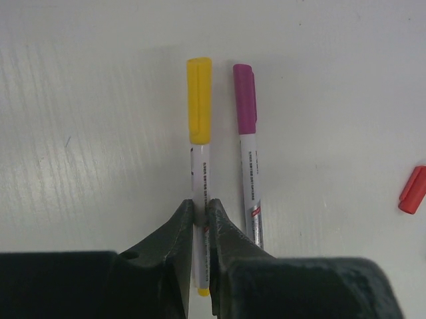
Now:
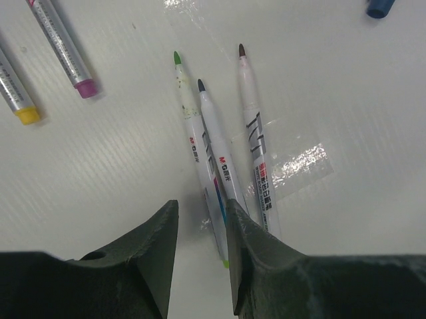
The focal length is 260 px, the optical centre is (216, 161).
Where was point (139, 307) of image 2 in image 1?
on the gripper
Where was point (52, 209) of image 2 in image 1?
out of view
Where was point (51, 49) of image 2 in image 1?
hidden
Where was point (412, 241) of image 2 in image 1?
out of view
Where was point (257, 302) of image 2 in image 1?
on the gripper
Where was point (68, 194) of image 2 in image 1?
out of view
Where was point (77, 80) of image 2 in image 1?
hidden
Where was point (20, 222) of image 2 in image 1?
out of view
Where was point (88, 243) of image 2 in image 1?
out of view
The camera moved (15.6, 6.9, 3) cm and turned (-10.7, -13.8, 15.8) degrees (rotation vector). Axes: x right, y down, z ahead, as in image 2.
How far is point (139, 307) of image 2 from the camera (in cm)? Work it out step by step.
Match in image 1: it moves with the camera, so can't triangulate
Depth ≈ 7.3 cm
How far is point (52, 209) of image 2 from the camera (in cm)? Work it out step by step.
Match in image 1: out of view, so can't triangulate
Depth ≈ 15.9 cm
